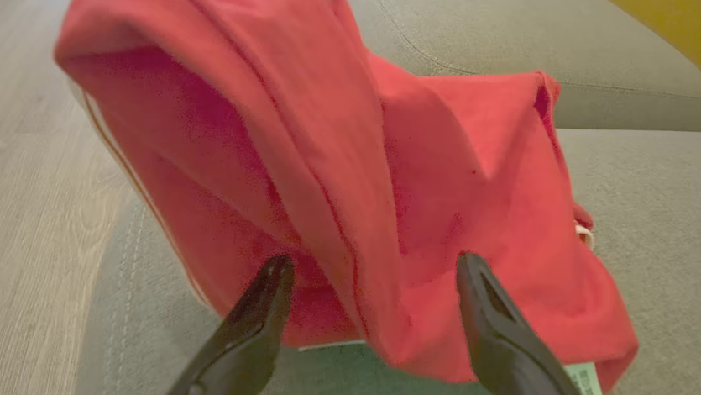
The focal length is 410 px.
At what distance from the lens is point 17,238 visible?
600mm

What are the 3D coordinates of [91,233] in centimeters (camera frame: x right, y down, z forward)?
(-37.9, 5.3, 62.6)

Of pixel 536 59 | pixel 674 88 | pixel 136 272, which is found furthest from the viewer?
pixel 674 88

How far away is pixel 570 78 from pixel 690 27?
384 millimetres

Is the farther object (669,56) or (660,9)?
(660,9)

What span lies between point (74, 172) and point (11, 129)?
0.563 feet

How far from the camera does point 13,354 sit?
1.608 ft

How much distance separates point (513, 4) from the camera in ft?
1.97

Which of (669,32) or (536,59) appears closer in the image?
(536,59)

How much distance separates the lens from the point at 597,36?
585 mm

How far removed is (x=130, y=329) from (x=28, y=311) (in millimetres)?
457

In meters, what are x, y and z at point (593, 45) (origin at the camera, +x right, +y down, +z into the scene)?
(0.337, -0.210, 0.560)

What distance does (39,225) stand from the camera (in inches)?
24.42

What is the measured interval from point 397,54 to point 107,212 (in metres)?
0.50

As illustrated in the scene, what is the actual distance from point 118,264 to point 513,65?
43.1 centimetres

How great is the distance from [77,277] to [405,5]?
22.29 inches

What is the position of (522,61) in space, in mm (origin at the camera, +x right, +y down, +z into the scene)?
(200, -157, 475)

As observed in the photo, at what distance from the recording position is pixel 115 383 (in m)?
0.18

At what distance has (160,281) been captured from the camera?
0.21 m

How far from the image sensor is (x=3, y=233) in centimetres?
60.0

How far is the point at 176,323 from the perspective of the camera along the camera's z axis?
0.19m

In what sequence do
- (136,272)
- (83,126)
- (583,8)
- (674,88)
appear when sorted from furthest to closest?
(83,126), (583,8), (674,88), (136,272)

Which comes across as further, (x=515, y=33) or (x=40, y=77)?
(x=40, y=77)
